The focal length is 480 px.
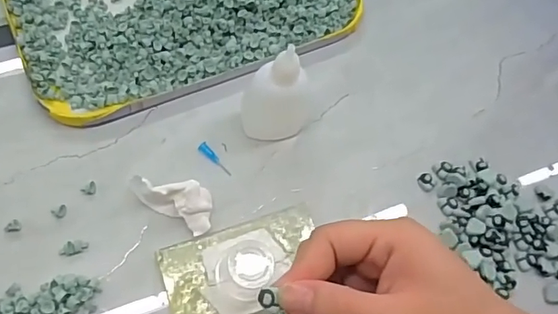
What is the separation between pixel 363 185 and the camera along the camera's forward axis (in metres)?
0.357

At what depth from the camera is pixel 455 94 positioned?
1.312 feet

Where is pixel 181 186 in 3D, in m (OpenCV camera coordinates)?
(-0.066, 0.019, 0.313)

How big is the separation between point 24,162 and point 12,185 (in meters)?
0.018

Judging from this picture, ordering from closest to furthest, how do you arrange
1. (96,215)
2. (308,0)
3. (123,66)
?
(96,215), (123,66), (308,0)

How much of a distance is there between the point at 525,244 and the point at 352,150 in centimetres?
12.7

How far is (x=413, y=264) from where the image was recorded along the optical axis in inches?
8.90

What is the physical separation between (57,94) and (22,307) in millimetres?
151

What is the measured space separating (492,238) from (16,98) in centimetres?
34.6

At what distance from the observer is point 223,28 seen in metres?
0.374

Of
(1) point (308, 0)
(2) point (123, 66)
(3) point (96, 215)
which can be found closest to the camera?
(3) point (96, 215)

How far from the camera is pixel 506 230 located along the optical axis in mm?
347

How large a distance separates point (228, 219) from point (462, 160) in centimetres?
17.5

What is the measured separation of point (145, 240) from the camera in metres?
0.313

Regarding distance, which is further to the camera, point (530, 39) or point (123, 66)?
point (530, 39)

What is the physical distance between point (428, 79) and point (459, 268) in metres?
0.200

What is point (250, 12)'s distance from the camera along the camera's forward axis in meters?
0.380

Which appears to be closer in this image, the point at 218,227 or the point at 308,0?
the point at 218,227

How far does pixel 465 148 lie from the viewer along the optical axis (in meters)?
0.378

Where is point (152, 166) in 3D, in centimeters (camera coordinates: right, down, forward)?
(-9.1, 0.7, 33.5)

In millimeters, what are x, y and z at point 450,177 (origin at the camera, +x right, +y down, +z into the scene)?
(116, 14, 360)

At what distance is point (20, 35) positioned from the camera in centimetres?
34.9

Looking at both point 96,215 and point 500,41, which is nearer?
point 96,215
